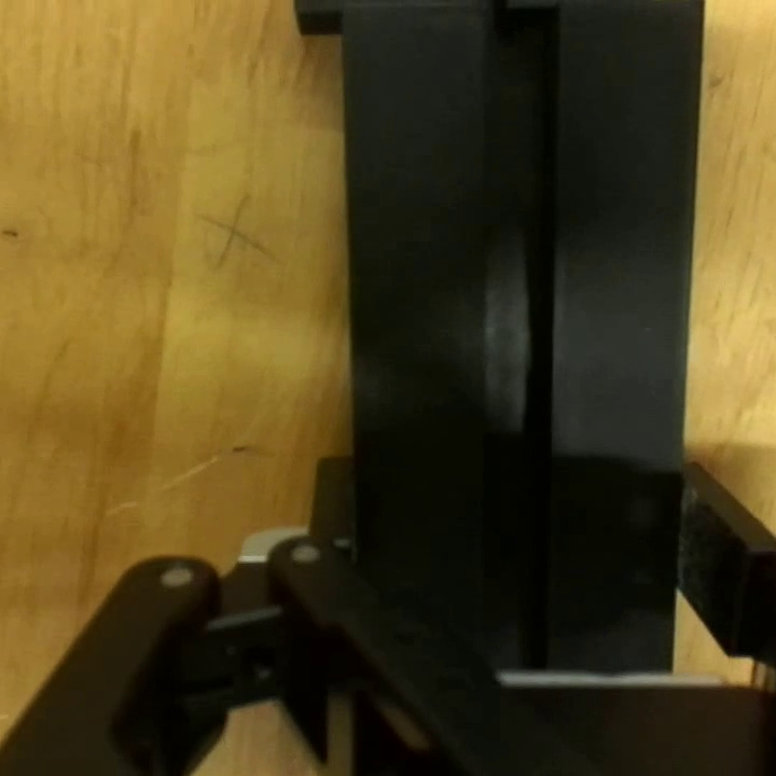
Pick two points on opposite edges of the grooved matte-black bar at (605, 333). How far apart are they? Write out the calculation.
Real span ~ 2.4 cm
Opposite edges: (553, 333), (685, 335)
Span in the image = sqrt((685 - 553)**2 + (335 - 333)**2) = 132 px
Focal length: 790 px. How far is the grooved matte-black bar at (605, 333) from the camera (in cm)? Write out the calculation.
Distance from the camera = focal length * real span / span in the image = 790 * 2.4 / 132 = 14.4 cm
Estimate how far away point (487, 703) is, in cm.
8.0
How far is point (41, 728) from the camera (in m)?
0.083
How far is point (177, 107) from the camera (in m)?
0.156
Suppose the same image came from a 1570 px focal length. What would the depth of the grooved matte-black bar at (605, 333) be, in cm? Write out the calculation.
Distance from the camera = focal length * real span / span in the image = 1570 * 2.4 / 132 = 28.5 cm
